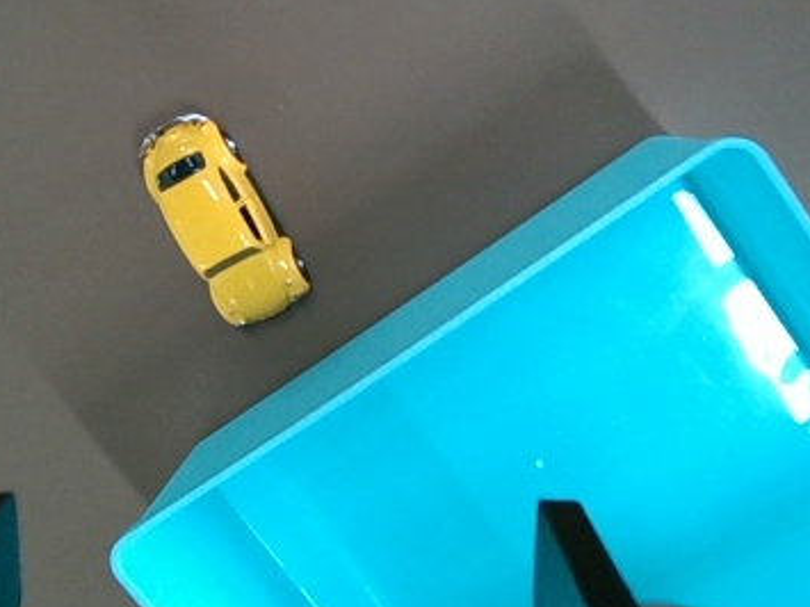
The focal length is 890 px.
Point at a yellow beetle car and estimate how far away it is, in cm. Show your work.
Position in the image: (192, 170)
Opposite edges: (167, 124), (275, 314)
Size in pixels = sqrt((275 - 167)**2 + (314 - 124)**2) = 219 px
Real size ~ 10.8 cm
Depth = focal length * real size / size in pixels = 890 * 10.8 / 219 = 43.9 cm
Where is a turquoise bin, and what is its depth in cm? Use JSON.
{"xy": [665, 354], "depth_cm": 44.2}
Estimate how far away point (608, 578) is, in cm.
12.1
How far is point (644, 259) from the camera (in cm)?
43.4
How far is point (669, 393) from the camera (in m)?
0.45
